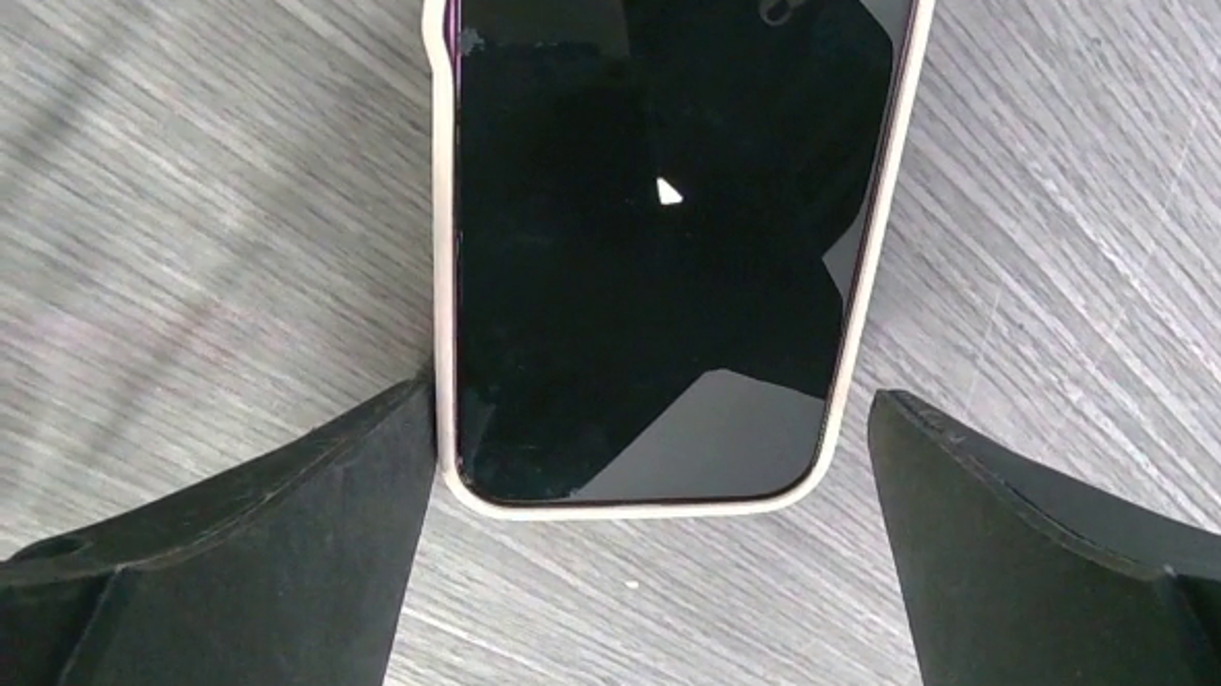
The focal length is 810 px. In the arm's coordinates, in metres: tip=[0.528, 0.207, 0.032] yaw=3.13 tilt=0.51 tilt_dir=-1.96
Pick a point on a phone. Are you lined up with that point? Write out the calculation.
Phone: at (662, 160)
Going straight down, the gripper lands at: (648, 400)
Gap right in the image: about 0.002 m
Gap up in the image: about 0.045 m
Image right, in the arm's axes = (cos(yaw), sin(yaw)) = (cos(3.13), sin(3.13)) = (-1.000, 0.012)
Image up, in the arm's axes = (-sin(yaw), cos(yaw)) = (-0.012, -1.000)
Move = gap right * image right + gap up * image up = 0.002 * (-1.000, 0.012) + 0.045 * (-0.012, -1.000) = (-0.003, -0.045) m
Goal = tip + move = (0.528, 0.207) + (-0.003, -0.045) = (0.525, 0.162) m
Length of the move = sqrt((-0.003)^2 + (-0.045)^2) = 0.045 m
Lined up (within 0.02 m)? 0.045 >= 0.02, so no
